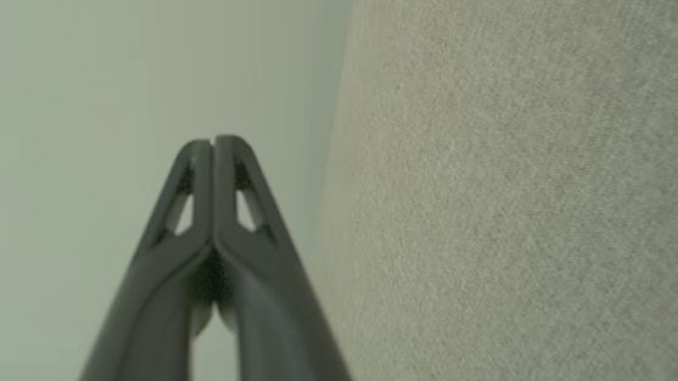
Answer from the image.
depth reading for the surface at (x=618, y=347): 20 centimeters.
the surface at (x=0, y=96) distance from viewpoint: 65 centimeters.
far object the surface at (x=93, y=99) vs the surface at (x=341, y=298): The surface at (x=93, y=99).
